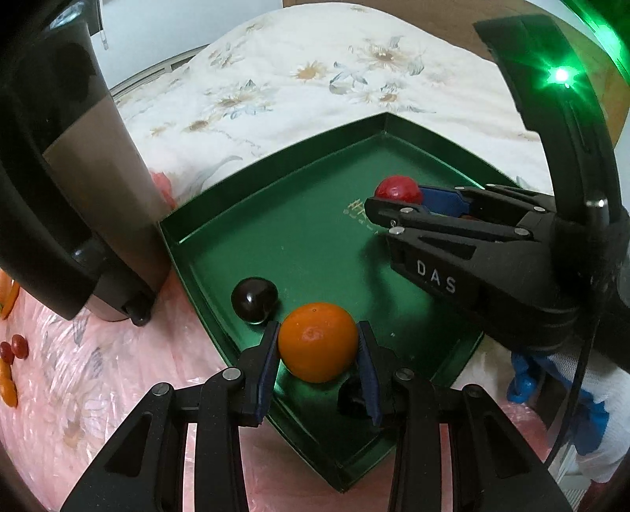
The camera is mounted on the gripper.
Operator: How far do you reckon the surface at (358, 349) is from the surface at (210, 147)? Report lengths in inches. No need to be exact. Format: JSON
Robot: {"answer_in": 12}
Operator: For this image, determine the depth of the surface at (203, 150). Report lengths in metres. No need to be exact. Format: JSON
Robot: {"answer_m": 0.26}
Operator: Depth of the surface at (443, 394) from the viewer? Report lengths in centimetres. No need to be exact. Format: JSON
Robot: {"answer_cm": 7}
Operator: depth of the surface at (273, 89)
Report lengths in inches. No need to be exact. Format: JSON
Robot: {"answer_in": 15}
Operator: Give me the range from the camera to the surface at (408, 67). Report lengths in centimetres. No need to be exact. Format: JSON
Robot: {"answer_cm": 38}
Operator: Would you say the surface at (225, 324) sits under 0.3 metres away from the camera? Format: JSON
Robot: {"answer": true}
